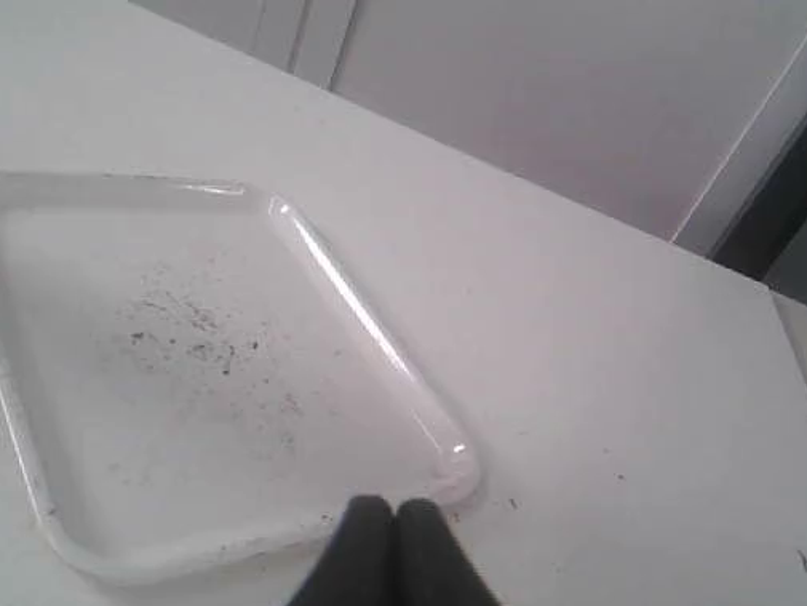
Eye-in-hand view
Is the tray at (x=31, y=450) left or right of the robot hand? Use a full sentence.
In this image, the tray sits on the gripper's left.
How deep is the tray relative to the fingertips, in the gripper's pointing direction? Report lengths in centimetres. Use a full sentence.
In the gripper's forward direction, the gap from the tips to the tray measures 16.9 cm.
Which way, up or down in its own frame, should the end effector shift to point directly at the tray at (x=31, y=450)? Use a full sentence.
To aim directly at the tray at (x=31, y=450), the end effector must shift, in its own frame, down.
